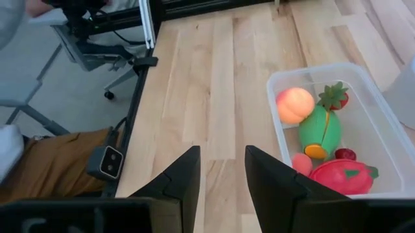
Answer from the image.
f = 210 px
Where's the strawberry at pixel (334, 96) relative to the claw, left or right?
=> Right
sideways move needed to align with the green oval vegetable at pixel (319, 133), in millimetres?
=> 133 millimetres right
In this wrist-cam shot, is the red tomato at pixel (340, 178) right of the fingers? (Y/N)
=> Y
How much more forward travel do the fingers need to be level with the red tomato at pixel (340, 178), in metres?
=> 0.100 metres
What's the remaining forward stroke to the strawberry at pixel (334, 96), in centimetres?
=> 18.0 centimetres
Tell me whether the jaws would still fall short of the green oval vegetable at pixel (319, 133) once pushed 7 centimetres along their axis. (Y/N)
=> Y
